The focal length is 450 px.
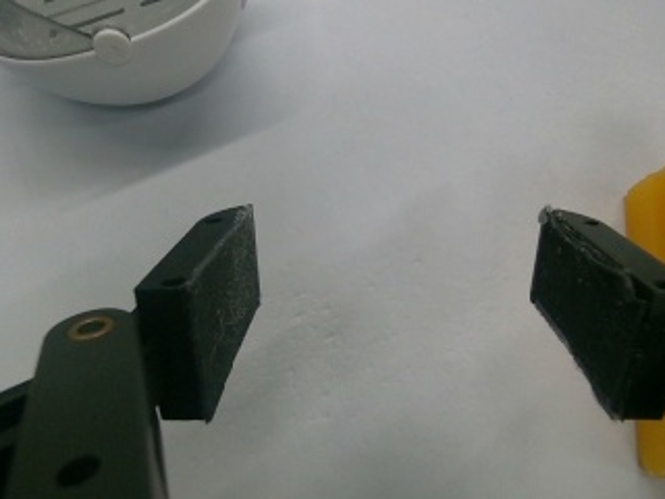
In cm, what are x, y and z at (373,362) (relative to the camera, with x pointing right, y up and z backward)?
(1.3, -3.7, -14.5)

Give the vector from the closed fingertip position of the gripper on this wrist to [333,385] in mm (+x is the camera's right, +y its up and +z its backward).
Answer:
(-13, -47, -35)

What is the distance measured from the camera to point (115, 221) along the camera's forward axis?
16.1 centimetres

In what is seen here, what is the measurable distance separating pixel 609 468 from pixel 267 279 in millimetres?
126

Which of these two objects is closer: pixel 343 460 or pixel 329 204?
pixel 343 460

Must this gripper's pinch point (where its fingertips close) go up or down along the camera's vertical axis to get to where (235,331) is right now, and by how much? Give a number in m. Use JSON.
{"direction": "down", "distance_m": 0.022}

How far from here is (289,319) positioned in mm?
150

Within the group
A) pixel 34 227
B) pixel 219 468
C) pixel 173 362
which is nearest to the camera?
pixel 173 362

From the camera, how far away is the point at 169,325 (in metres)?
0.076

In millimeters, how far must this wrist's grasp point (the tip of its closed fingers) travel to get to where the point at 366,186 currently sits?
68

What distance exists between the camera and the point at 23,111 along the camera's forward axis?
0.582 feet

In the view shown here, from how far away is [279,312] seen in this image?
0.495 ft

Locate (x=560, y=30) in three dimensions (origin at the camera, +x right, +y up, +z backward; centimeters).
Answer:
(11.3, 10.9, -21.4)

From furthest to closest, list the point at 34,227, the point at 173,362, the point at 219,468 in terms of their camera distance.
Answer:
the point at 34,227, the point at 219,468, the point at 173,362

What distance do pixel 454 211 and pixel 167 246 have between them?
10.4 cm

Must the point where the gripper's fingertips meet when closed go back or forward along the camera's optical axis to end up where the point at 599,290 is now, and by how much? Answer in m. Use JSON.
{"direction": "back", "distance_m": 0.027}

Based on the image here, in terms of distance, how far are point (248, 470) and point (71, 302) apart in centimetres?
7.7

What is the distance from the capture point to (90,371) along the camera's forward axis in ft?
0.216

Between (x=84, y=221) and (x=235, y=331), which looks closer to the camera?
(x=235, y=331)

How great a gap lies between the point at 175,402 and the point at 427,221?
0.114 m

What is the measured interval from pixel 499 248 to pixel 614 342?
9.2cm

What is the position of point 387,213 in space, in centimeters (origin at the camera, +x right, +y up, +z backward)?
(2.1, 1.4, -16.8)

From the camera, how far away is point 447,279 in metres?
0.158

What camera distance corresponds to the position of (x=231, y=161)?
0.174 meters

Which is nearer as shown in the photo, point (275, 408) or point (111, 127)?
point (275, 408)

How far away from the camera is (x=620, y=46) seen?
0.212 meters

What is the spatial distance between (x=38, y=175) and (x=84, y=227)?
28mm
